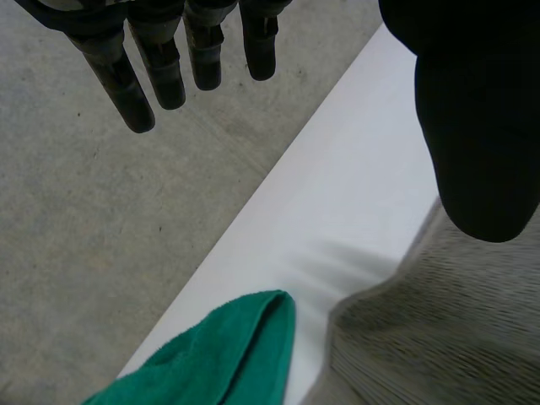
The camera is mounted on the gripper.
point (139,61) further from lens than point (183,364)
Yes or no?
yes
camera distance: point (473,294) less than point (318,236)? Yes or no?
yes
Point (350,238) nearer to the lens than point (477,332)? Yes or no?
no
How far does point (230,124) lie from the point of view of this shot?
0.636 m
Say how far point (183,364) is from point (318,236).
0.192 m
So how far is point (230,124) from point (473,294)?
0.523 m
